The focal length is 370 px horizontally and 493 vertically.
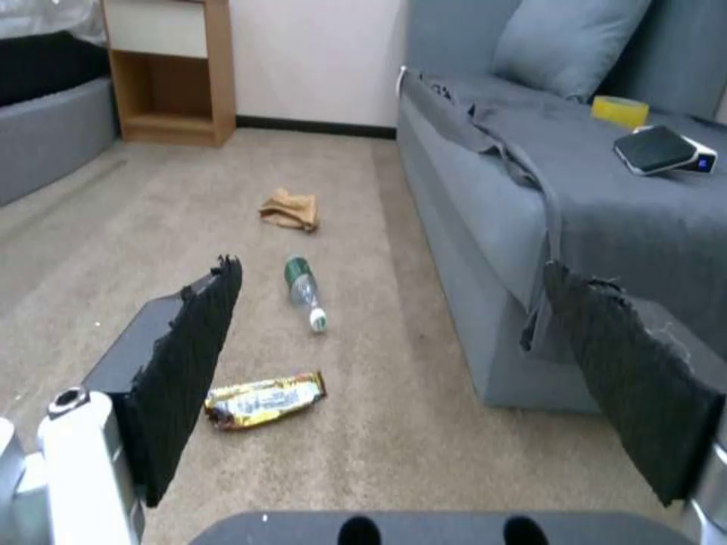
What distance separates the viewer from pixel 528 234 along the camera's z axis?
483 mm

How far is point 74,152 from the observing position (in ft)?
4.144

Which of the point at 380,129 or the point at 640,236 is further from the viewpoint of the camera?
the point at 380,129

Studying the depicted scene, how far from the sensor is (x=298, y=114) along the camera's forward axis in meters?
1.880

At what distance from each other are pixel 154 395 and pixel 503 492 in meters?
0.571

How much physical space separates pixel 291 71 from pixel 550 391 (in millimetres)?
1639

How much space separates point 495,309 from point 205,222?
0.844m

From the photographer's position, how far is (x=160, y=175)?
1.308m

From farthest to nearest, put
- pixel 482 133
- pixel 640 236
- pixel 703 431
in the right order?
pixel 482 133
pixel 640 236
pixel 703 431

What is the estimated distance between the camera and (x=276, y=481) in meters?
0.521

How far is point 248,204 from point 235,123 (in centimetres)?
80.9

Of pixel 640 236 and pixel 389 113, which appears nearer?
pixel 640 236

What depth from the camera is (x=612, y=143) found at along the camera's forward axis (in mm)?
702

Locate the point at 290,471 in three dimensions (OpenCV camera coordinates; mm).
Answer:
(-107, 214, 534)

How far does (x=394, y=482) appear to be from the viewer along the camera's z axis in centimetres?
53.3

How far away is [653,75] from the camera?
3.516 ft

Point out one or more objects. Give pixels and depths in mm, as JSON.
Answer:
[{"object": "green bottle", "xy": [304, 291], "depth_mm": 780}, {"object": "dark-and-yellow wrapper", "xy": [263, 398], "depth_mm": 596}]

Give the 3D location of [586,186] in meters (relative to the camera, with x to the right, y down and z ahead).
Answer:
(0.298, -0.089, 0.491)
